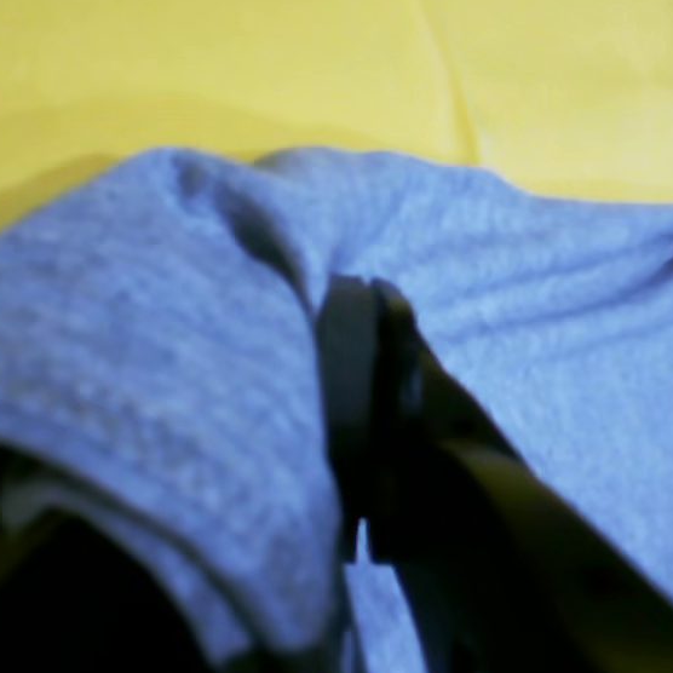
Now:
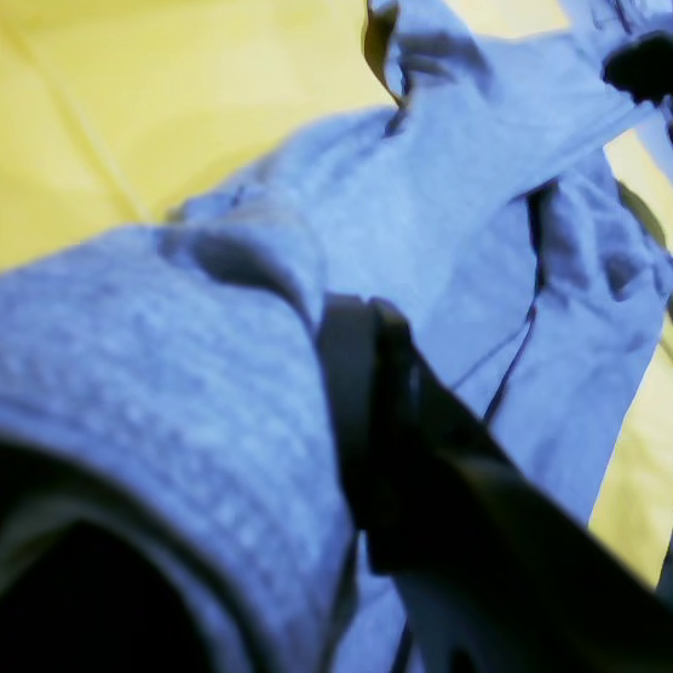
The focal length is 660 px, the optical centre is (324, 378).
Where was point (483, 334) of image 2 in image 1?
out of view
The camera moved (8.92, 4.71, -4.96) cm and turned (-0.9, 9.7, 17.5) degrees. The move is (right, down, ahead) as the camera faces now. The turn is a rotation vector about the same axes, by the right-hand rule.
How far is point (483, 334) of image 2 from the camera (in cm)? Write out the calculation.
Same point in image 1: out of view, so can't triangulate
Estimated depth ≈ 33.8 cm
